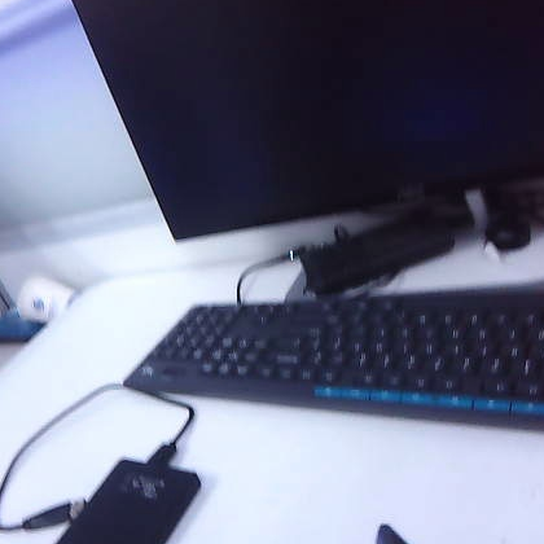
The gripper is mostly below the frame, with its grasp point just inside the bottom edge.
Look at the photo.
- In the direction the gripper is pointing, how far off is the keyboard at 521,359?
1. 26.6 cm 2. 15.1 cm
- 1. 26.6 cm
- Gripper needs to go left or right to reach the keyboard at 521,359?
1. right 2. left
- 1. right
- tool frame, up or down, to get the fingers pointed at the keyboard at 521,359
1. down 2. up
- 1. down
